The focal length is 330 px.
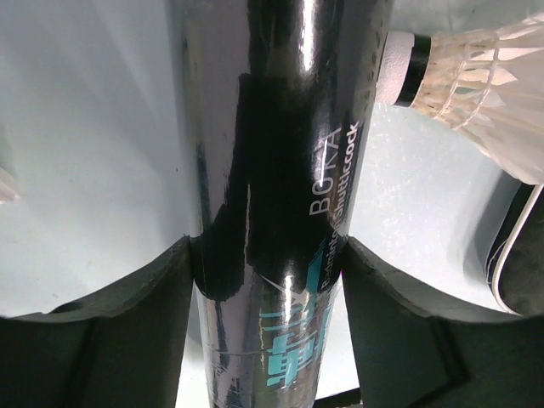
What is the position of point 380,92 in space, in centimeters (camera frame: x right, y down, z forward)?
(4.1, -4.5, 13.0)

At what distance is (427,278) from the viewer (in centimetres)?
21.3

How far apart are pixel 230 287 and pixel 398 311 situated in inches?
2.27

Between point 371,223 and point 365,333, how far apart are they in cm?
8.8

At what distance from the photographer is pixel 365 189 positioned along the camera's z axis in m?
0.174

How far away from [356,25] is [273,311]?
0.303 feet

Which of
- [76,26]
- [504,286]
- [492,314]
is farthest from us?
[504,286]

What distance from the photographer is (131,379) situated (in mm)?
76

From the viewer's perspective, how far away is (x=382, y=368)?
92mm

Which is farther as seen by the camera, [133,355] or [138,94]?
[138,94]

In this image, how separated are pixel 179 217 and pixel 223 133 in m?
0.096

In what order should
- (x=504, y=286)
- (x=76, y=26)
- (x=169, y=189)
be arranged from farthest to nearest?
1. (x=504, y=286)
2. (x=169, y=189)
3. (x=76, y=26)

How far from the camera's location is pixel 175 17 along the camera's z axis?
84 mm

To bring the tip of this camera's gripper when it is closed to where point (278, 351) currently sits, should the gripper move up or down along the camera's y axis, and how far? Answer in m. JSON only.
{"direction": "down", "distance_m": 0.040}

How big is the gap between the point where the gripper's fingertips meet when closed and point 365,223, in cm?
6.4

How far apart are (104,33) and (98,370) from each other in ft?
0.399

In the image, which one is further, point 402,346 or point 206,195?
point 206,195

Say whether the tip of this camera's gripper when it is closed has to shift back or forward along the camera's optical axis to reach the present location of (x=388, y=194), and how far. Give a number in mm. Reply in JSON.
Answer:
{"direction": "forward", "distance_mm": 27}

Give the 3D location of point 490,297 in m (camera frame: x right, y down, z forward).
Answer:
(0.150, 0.063, 0.229)

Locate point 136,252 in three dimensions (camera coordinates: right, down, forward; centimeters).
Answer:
(-7.7, 2.6, 18.4)

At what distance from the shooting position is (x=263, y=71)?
7.9 cm

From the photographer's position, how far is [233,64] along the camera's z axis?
7.9 centimetres

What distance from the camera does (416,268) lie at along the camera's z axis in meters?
0.208

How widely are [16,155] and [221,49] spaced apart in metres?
0.127

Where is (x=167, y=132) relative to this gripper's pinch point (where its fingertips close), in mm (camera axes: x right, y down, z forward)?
(-47, -51, 0)

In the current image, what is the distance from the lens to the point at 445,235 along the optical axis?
0.195 m
